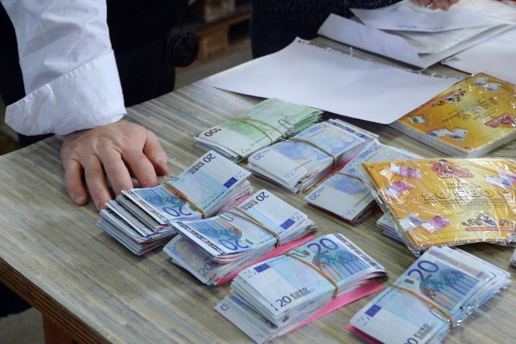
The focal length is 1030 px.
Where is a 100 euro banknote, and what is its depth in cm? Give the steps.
Pixel: (258, 128)
Edge pixels: (198, 144), (320, 110)
Size in pixels = sqrt((320 - 198)^2 + (144 - 110)^2) = 127 px
Physical size ≈ 15.5 cm
Depth = focal length * physical size / size in pixels = 1030 * 15.5 / 127 = 125.7 cm
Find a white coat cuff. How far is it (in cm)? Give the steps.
Pixel: (72, 101)
Edge pixels: (8, 124), (119, 82)
Size in pixels = sqrt((119 - 8)^2 + (124 - 82)^2) = 119 px
Physical size ≈ 14.0 cm
Depth = focal length * physical size / size in pixels = 1030 * 14.0 / 119 = 121.2 cm
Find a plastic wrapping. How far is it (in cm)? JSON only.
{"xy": [452, 200], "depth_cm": 113.4}
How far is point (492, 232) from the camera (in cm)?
110.1
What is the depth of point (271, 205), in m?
1.126
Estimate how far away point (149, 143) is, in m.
1.222
